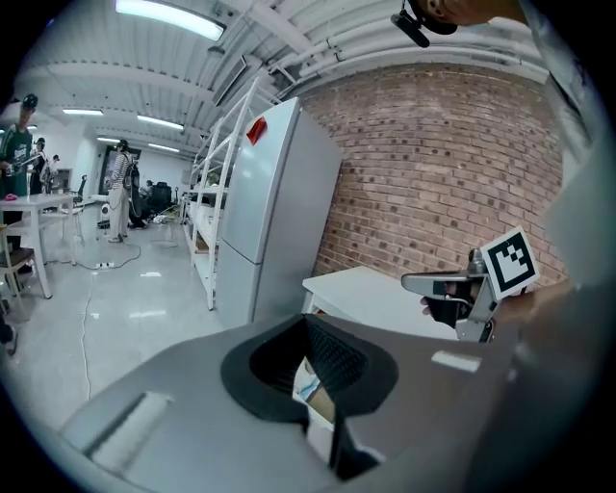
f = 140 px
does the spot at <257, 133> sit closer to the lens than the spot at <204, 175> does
yes

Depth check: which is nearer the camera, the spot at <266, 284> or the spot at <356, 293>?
The spot at <356, 293>, I think.

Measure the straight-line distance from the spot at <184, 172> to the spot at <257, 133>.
~180.8 inches

